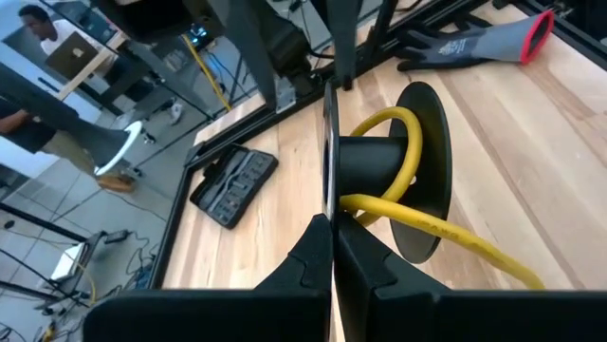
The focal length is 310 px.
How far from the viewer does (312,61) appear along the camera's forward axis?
2.232 feet

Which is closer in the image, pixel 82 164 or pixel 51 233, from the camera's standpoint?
pixel 82 164

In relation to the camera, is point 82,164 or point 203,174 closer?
point 203,174

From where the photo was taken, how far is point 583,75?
0.345 m

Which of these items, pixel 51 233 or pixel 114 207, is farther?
pixel 114 207

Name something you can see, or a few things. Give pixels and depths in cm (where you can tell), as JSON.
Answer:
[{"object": "black spool", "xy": [380, 171], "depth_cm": 11.6}, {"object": "yellow cord", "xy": [418, 223]}]

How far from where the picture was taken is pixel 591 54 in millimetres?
355

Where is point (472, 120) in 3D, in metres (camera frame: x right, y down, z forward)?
(0.216, -0.069, 0.396)

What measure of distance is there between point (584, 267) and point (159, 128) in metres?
4.277

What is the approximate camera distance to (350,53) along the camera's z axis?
0.118 meters

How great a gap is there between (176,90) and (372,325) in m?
2.928

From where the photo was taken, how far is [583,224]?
0.268 meters

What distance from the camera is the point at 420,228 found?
0.318 feet

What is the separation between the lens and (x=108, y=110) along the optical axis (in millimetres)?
3390

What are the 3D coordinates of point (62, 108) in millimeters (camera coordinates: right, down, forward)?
(-1324, -352, 1650)

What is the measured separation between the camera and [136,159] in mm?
3693

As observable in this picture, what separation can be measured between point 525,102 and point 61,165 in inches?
208.18

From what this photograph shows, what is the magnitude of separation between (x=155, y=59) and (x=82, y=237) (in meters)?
1.702
